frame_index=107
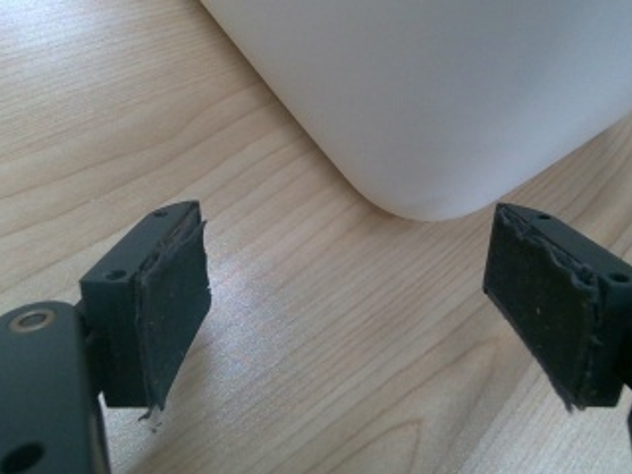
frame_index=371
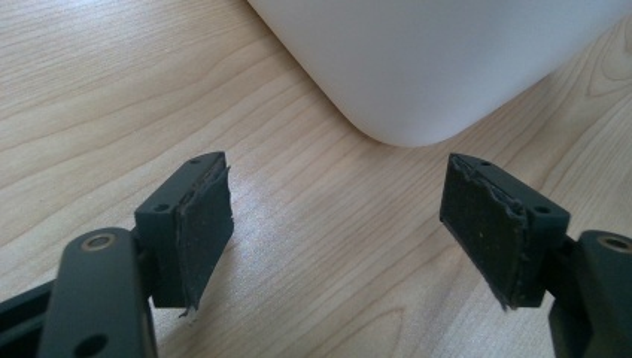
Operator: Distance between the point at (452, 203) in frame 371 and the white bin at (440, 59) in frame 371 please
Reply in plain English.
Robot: Around 4.4 cm.
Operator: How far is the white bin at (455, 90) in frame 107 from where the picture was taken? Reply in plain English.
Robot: It's roughly 10.1 cm from the lens.
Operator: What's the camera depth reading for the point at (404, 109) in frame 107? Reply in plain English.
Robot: Depth: 11.2 cm.
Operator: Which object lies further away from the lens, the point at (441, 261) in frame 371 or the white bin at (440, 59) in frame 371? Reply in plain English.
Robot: The point at (441, 261) in frame 371 is deeper.
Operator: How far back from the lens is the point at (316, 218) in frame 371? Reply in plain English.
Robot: It's roughly 12.3 cm from the lens.
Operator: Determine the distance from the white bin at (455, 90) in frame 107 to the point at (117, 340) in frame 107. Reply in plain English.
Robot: Best guess: 8.9 cm.
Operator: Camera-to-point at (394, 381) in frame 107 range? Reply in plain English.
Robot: Roughly 12.7 cm.
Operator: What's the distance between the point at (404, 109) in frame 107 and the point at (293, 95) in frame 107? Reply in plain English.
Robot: Just about 5.1 cm.
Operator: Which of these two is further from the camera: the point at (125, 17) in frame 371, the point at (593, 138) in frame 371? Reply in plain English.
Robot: The point at (593, 138) in frame 371 is further.
